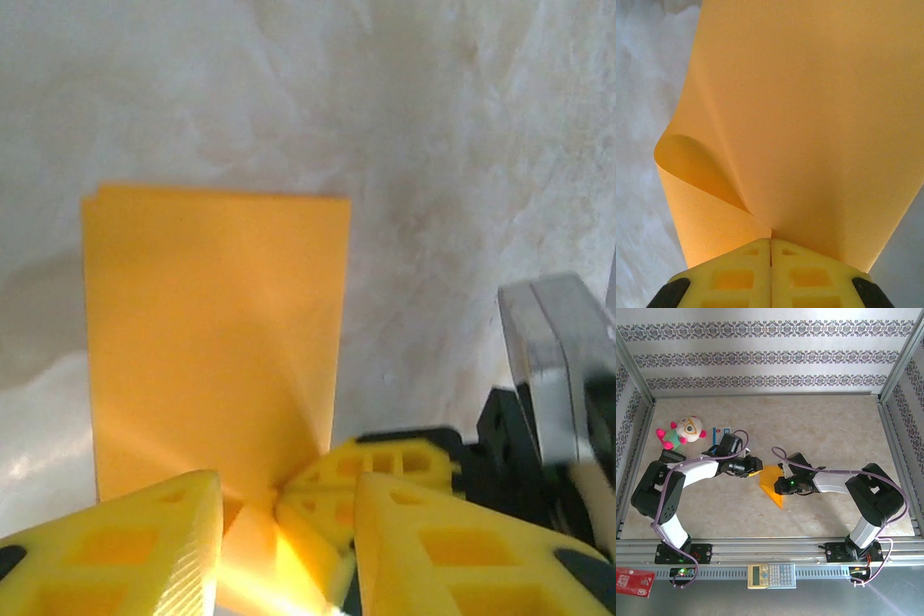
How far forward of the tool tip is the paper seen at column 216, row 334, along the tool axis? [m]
0.064
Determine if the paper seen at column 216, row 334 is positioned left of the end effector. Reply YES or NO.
YES.
